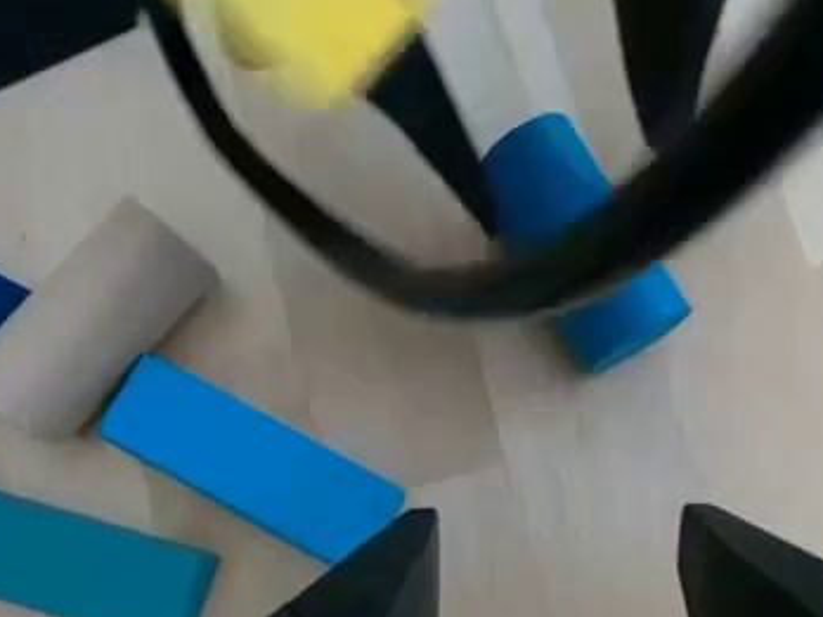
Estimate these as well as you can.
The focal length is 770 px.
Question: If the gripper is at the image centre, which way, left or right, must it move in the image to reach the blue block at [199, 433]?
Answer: left

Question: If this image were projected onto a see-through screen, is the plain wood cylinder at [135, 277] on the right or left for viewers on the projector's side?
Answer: left

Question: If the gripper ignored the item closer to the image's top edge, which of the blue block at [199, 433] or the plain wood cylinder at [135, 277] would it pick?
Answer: the blue block

